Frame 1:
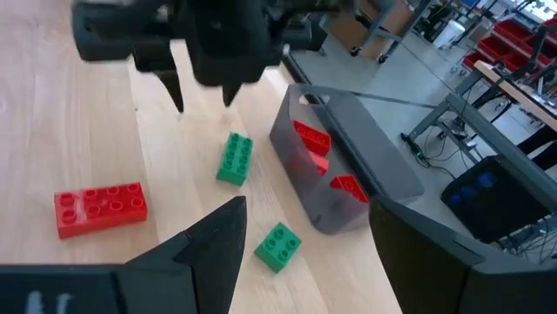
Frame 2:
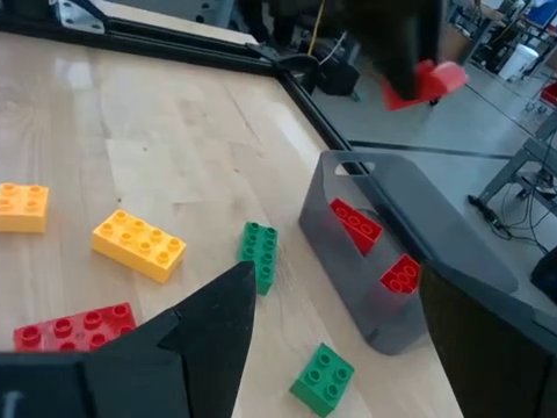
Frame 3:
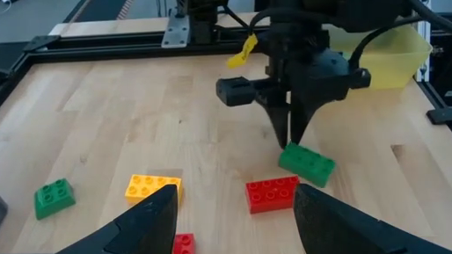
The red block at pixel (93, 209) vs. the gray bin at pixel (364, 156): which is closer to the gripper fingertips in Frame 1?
The red block
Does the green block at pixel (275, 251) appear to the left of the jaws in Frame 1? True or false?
True
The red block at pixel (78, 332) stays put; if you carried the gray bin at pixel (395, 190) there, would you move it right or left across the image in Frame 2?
Left
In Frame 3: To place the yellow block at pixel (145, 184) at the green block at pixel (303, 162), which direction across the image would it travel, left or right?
Right
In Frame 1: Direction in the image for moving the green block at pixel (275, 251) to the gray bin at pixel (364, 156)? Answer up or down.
Up
